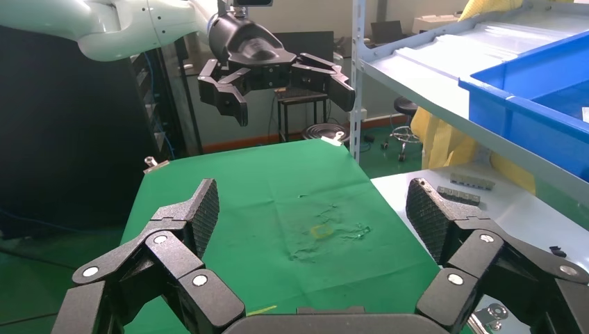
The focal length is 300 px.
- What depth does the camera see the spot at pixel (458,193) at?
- around 85.9 centimetres
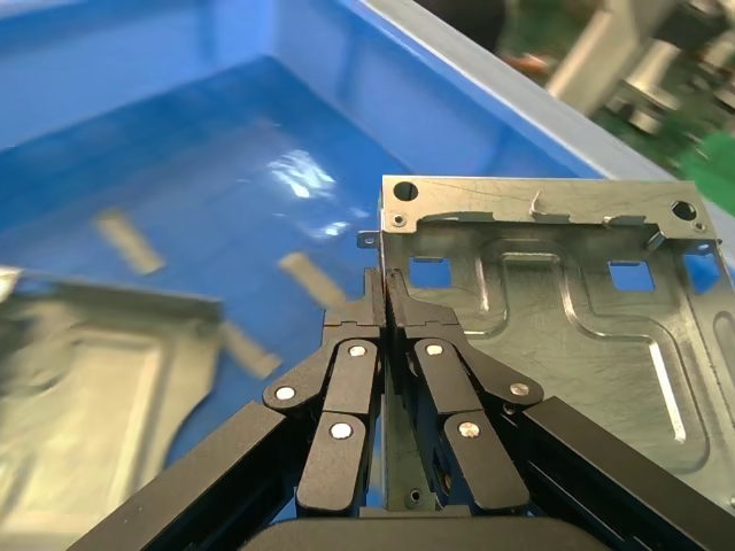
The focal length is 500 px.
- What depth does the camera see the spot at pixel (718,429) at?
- around 15.4 centimetres
